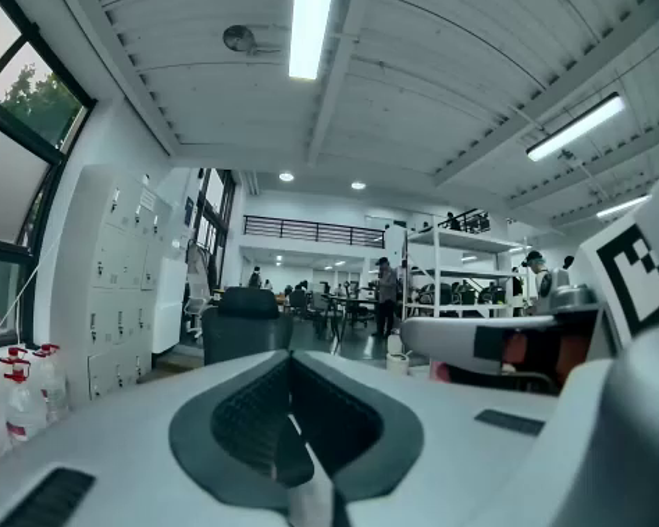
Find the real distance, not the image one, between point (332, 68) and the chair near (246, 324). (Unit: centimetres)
Approximately 185.4 centimetres.
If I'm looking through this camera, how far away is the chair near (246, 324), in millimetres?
Depth: 1090 millimetres.
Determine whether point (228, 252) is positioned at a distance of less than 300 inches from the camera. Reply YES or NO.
YES.
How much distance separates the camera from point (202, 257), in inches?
It's about 127.2 inches away.
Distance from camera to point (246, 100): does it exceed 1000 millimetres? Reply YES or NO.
YES.
